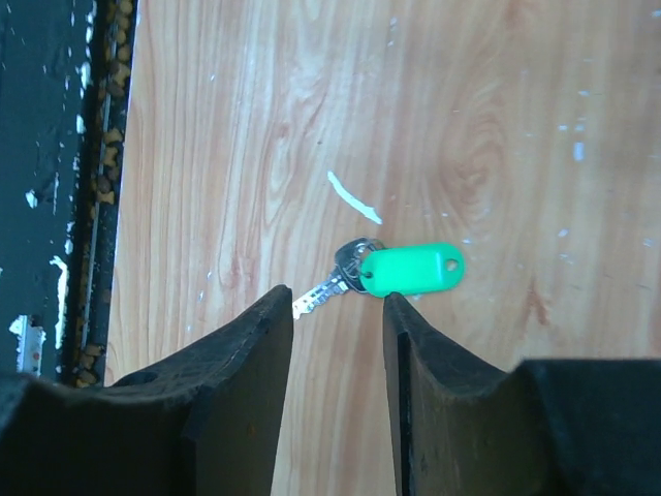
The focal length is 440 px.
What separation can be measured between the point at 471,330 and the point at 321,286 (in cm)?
7.4

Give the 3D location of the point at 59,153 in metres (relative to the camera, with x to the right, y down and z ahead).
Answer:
(-0.128, -0.045, 0.216)

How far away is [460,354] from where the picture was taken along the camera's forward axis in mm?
88

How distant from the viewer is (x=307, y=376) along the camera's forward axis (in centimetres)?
21.5

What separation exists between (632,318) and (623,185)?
6.3 cm

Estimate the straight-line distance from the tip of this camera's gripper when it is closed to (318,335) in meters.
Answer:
0.069

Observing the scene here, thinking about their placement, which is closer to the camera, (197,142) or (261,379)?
(261,379)

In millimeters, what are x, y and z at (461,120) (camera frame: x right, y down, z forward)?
(60, -59, 201)

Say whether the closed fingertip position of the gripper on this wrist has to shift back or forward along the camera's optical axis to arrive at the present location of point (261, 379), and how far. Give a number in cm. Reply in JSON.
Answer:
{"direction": "back", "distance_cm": 4.3}

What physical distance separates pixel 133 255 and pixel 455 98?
0.169 meters

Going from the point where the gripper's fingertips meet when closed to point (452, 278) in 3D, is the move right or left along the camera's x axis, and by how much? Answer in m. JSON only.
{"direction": "right", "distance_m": 0.055}

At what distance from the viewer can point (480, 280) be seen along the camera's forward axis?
0.206m

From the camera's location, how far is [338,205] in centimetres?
20.8

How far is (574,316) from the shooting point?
204mm

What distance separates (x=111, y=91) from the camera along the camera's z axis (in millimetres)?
216

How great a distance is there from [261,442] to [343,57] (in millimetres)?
167

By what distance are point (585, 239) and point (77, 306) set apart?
0.249 meters

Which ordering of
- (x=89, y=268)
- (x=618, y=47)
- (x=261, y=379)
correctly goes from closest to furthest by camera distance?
(x=261, y=379) → (x=618, y=47) → (x=89, y=268)

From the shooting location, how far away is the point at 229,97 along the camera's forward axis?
207mm

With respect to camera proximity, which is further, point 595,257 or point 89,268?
point 89,268

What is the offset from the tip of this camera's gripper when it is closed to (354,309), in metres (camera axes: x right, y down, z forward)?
(0.010, 0.012, 0.062)

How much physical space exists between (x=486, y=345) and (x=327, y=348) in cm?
7.6

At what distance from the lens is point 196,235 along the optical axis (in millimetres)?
214

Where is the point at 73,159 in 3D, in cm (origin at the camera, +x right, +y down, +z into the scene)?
(-12.2, -4.2, 21.5)

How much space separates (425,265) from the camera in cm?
20.3

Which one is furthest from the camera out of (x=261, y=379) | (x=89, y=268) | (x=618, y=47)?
(x=89, y=268)

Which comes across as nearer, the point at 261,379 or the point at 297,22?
the point at 261,379
